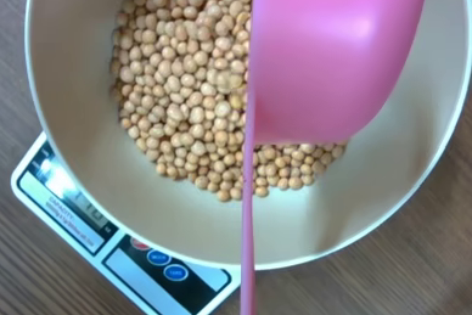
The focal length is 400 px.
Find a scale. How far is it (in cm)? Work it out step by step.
Position in the image: (175, 288)
Opposite edges: (16, 169), (213, 309)
Span in pixels = sqrt((213 - 16)^2 + (309 - 169)^2) = 242 px
Real span ≈ 15.3 cm
Depth = focal length * real span / span in pixels = 400 * 15.3 / 242 = 25.3 cm
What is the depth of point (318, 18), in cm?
10.1
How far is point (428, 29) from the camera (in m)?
0.158
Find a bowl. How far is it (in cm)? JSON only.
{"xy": [314, 218], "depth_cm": 18.5}
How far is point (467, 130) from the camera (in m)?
0.246
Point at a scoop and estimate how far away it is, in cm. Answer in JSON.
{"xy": [330, 38], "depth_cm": 10.2}
